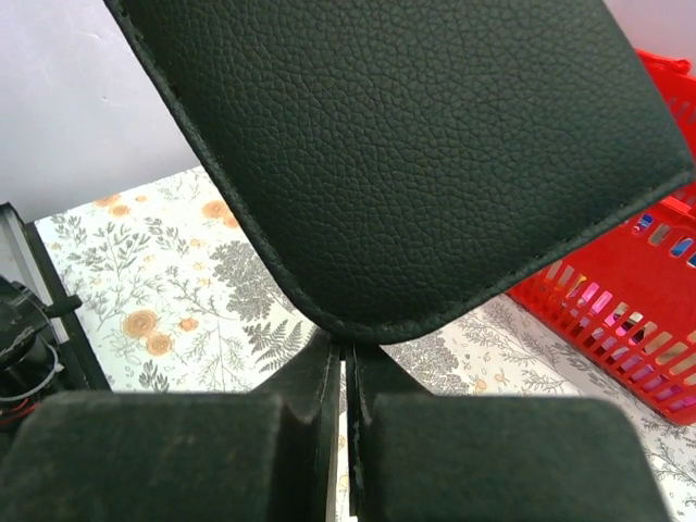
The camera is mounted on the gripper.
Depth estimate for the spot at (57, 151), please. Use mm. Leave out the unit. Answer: 606
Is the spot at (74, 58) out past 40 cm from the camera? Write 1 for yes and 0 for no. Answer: 1
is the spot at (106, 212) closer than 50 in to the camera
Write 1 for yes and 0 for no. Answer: 1
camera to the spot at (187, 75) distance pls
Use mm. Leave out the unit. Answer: 89
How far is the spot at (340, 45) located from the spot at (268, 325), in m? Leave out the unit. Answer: 0.450
